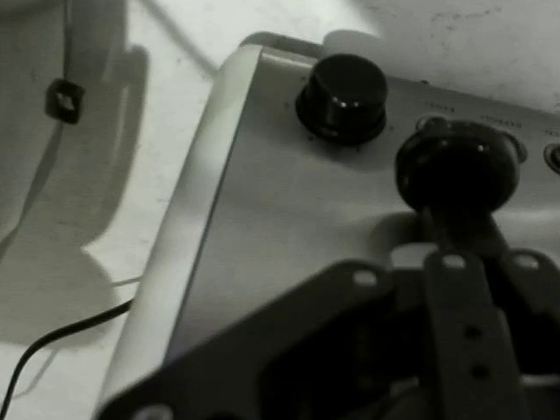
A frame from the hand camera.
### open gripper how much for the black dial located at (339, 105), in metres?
0.027

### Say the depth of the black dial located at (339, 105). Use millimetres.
193

